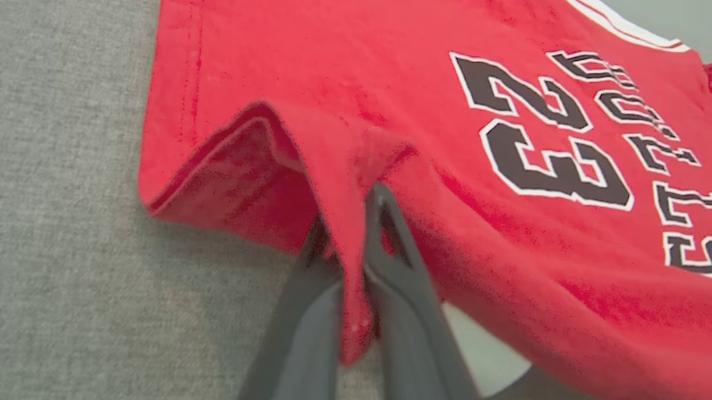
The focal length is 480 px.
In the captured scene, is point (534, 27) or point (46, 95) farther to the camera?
point (534, 27)

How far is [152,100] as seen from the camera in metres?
0.156

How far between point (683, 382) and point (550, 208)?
0.074 m

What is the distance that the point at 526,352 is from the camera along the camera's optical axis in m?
0.142

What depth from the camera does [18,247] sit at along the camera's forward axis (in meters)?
0.120

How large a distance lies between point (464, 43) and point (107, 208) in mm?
199

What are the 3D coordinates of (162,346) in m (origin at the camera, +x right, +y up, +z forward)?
(-0.049, -0.037, 0.122)

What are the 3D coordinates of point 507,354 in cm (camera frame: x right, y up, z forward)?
(4.4, -4.5, 14.2)

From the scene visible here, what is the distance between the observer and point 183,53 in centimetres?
17.5

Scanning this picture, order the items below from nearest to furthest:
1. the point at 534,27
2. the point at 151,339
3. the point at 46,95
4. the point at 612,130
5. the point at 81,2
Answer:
the point at 151,339
the point at 46,95
the point at 81,2
the point at 612,130
the point at 534,27

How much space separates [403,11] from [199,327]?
201 millimetres

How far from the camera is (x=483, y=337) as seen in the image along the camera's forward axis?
0.460 feet

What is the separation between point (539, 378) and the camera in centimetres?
15.9

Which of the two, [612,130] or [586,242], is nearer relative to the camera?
[586,242]

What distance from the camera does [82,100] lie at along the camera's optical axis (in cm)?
15.0

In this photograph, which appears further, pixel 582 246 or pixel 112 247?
pixel 582 246

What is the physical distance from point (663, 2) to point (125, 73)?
986mm

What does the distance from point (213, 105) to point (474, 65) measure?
0.142 meters

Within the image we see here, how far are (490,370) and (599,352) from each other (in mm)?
32

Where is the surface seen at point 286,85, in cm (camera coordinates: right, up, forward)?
(-2.7, 4.5, 18.3)

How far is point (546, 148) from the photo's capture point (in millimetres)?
220

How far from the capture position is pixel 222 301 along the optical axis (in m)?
0.133

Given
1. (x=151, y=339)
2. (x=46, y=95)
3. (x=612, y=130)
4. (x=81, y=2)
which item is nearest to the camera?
(x=151, y=339)
